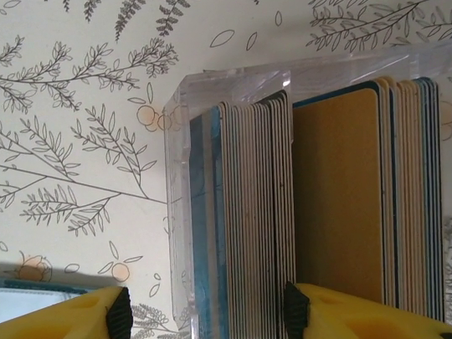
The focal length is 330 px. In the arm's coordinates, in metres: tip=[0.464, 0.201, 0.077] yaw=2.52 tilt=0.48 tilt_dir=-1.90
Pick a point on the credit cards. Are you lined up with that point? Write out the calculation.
Credit cards: pixel (256, 225)
Spot straight below the gripper: (225, 253)
Offset right in the picture: about 0.014 m
Offset up in the picture: about 0.022 m
Picture right, in the arm's axes = (cos(yaw), sin(yaw)) = (cos(2.52), sin(2.52)) = (-0.813, 0.582)
Picture up, in the arm's axes = (-sin(yaw), cos(yaw)) = (-0.582, -0.813)
Move = offset right * picture right + offset up * picture up = 0.014 * (-0.813, 0.582) + 0.022 * (-0.582, -0.813) = (-0.024, -0.010) m
Target = tip + move = (0.464, 0.201) + (-0.024, -0.010) = (0.440, 0.191) m
Length of the move = sqrt((-0.024)^2 + (-0.010)^2) = 0.026 m
Lined up (within 0.02 m)? 0.026 >= 0.02, so no
